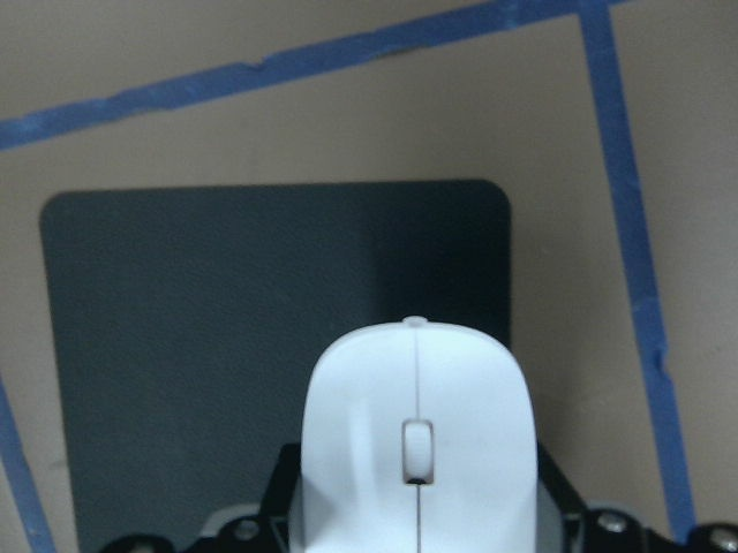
Query: When you look at this photo, can you tell me which of the two, point x=510, y=22 or point x=28, y=489, is positioned farther away from the camera that took it?
Result: Of point x=510, y=22 and point x=28, y=489, the more distant from the viewpoint is point x=28, y=489.
Query: how far away is point x=46, y=72 from point x=28, y=489
Result: Going straight from point x=28, y=489 to point x=46, y=72 covers 15.5 cm.
Query: Distance of point x=68, y=174 from the lens?
Result: Along the camera's viewing axis, point x=68, y=174 is 18.8 cm out.
